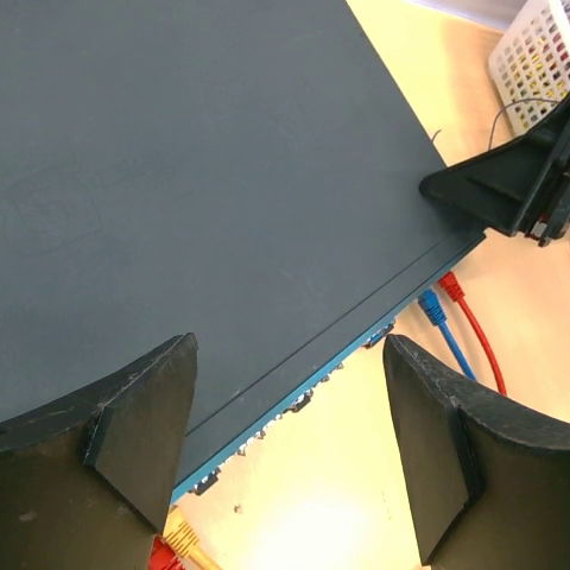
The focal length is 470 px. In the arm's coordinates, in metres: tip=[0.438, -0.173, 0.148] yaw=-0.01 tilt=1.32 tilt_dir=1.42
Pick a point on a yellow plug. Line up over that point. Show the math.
Yellow plug: pixel (183, 540)
Going straight down, the gripper lands at: (202, 388)
Offset right in the picture ~ 0.001 m
Offset up in the picture ~ -0.067 m
Picture right, in the arm's axes = (cos(yaw), sin(yaw)) = (cos(-0.01), sin(-0.01)) = (1.000, -0.010)
Picture up, in the arm's axes = (-sin(yaw), cos(yaw)) = (0.010, 1.000)
Move = offset right * picture right + offset up * picture up = 0.001 * (1.000, -0.010) + (-0.067) * (0.010, 1.000) = (0.000, -0.067) m
Goal = tip + move = (0.438, -0.173) + (0.000, -0.067) = (0.438, -0.240) m
Distance to move = sqrt(0.000**2 + (-0.067)**2) = 0.067 m
Lined up to begin with (within 0.02 m)? 0.067 >= 0.02, so no
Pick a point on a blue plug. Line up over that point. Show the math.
Blue plug: pixel (434, 310)
Going straight down, the gripper lands at: (202, 388)
Offset right in the picture ~ 0.170 m
Offset up in the picture ~ 0.075 m
Picture right, in the arm's axes = (cos(yaw), sin(yaw)) = (cos(-0.01), sin(-0.01)) = (1.000, -0.010)
Picture up, in the arm's axes = (-sin(yaw), cos(yaw)) = (0.010, 1.000)
Move = offset right * picture right + offset up * picture up = 0.170 * (1.000, -0.010) + 0.075 * (0.010, 1.000) = (0.171, 0.073) m
Goal = tip + move = (0.438, -0.173) + (0.171, 0.073) = (0.609, -0.100) m
Distance to move = sqrt(0.171**2 + 0.073**2) = 0.186 m
Lined up to begin with (within 0.02 m)? 0.186 >= 0.02, so no
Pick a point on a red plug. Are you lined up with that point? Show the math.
Red plug: pixel (450, 285)
Going straight down, the gripper lands at: (202, 388)
Offset right in the picture ~ 0.201 m
Offset up in the picture ~ 0.104 m
Picture right, in the arm's axes = (cos(yaw), sin(yaw)) = (cos(-0.01), sin(-0.01)) = (1.000, -0.010)
Picture up, in the arm's axes = (-sin(yaw), cos(yaw)) = (0.010, 1.000)
Move = offset right * picture right + offset up * picture up = 0.201 * (1.000, -0.010) + 0.104 * (0.010, 1.000) = (0.202, 0.102) m
Goal = tip + move = (0.438, -0.173) + (0.202, 0.102) = (0.640, -0.071) m
Distance to move = sqrt(0.202**2 + 0.102**2) = 0.226 m
Lined up (within 0.02 m)? 0.226 >= 0.02, so no
